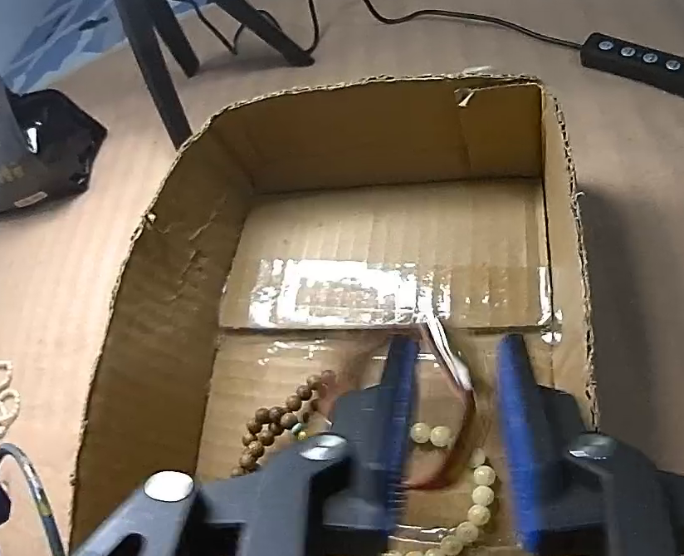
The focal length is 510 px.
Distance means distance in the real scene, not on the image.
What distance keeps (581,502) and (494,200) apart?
6.95 inches

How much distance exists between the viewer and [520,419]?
8.6cm

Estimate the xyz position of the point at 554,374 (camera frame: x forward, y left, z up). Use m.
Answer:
(0.176, -0.077, -0.037)

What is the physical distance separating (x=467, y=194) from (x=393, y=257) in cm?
4.6

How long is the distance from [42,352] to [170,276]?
16.1 centimetres

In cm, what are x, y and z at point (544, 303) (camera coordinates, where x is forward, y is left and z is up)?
(19.5, -8.1, -1.1)

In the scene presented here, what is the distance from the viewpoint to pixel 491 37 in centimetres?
29.5

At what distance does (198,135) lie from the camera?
0.23 metres

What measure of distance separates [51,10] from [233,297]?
944 millimetres

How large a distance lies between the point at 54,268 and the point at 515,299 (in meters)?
0.32

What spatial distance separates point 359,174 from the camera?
250 millimetres

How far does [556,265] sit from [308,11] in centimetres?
31.8

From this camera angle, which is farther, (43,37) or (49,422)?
(43,37)

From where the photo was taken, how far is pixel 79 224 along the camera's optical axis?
35.5 cm

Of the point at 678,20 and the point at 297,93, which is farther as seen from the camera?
the point at 678,20

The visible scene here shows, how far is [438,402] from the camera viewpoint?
7.65 inches

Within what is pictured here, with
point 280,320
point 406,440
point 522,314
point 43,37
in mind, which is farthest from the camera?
point 43,37

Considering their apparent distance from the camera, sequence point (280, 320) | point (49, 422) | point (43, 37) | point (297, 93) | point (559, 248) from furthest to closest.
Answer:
point (43, 37)
point (49, 422)
point (280, 320)
point (297, 93)
point (559, 248)

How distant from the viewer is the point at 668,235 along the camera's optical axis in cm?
19.2

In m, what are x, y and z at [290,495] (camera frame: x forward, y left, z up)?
(0.075, 0.009, -0.034)

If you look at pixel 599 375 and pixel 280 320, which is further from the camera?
pixel 280 320

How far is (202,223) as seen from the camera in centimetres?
24.7

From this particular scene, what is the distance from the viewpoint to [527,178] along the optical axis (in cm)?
22.3
